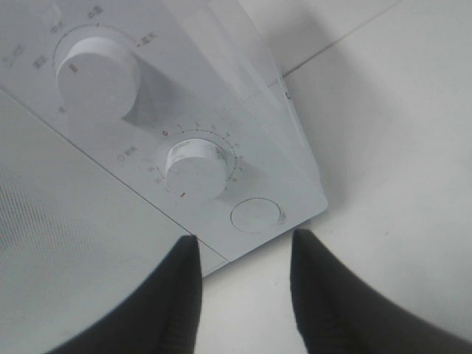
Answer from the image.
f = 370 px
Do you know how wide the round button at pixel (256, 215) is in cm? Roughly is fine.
4
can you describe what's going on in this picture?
a pale grey device sits at an angle on the left, with two raised round knobs and a flat circle in a row along it. two dark gripper fingers poke up from the bottom edge, and the right side is mostly empty.
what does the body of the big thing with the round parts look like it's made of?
smooth plastic or painted metal
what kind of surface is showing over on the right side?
it's a plain, pale, smooth-looking surface.
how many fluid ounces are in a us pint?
there are 16 us fluid ounces in a us pint.
